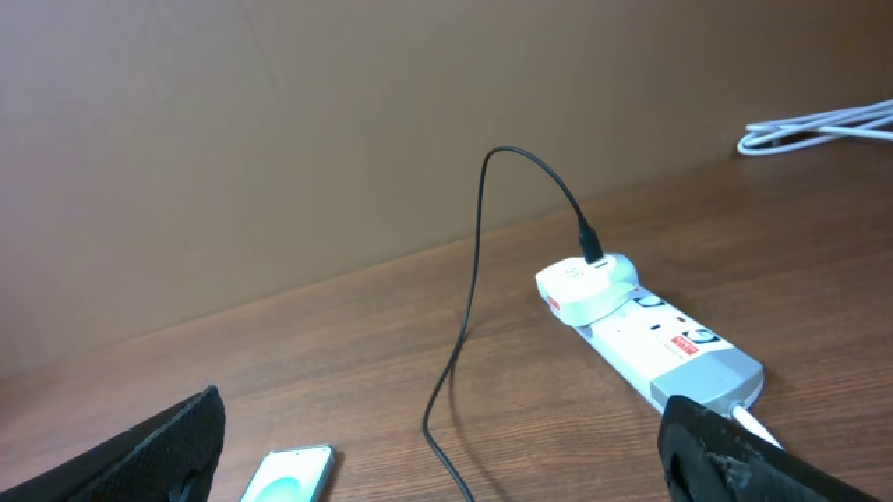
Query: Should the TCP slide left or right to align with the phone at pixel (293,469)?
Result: Left
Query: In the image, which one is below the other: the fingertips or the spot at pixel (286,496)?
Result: The spot at pixel (286,496)
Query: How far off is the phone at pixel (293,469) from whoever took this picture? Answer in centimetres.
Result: 35.0 cm
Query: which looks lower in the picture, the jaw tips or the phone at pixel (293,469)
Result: The phone at pixel (293,469)
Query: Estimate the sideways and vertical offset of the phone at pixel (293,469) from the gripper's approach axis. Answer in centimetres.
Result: 11.7 cm left and 23.0 cm down
